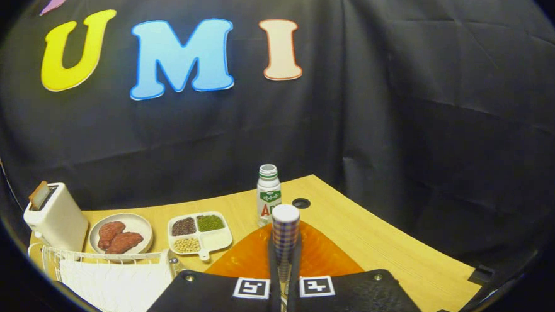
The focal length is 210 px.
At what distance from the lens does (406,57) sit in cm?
55.2

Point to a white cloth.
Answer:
[116, 289]

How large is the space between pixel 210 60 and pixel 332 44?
53.8cm

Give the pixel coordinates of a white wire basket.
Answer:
(53, 257)

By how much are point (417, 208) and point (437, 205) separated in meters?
0.093

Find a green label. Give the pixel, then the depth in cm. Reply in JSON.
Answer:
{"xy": [269, 194], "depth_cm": 42.3}

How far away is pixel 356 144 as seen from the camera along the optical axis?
84.7cm

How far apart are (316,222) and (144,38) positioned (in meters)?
0.824

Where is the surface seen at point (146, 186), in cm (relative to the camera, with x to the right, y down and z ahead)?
(-45.4, 12.9, 60.7)

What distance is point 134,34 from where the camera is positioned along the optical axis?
0.420m

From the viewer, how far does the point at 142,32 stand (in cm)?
43.3

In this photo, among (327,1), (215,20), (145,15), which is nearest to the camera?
(145,15)

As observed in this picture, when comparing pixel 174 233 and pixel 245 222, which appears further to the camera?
pixel 245 222

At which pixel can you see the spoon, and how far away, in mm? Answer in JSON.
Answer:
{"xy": [285, 232], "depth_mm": 103}

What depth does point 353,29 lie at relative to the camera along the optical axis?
2.270 feet

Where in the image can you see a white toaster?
(57, 217)

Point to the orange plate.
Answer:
(250,257)

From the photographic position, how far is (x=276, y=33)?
670 mm

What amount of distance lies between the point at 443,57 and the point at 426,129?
0.304 metres

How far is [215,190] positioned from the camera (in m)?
0.750

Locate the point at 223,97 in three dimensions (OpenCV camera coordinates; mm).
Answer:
(-190, -229, 673)

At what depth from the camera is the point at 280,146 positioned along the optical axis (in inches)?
33.00

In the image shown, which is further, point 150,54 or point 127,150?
point 127,150
